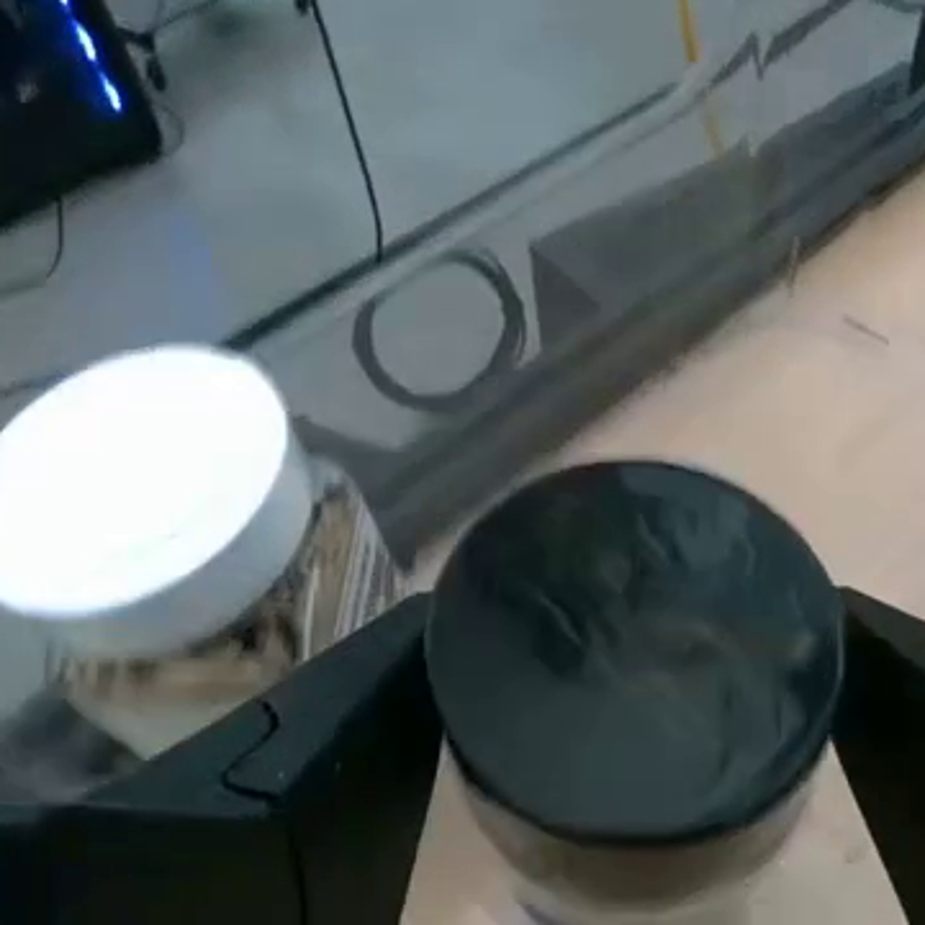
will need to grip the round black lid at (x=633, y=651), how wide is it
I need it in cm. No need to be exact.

4 cm

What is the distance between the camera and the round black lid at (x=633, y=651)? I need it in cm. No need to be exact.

8 cm

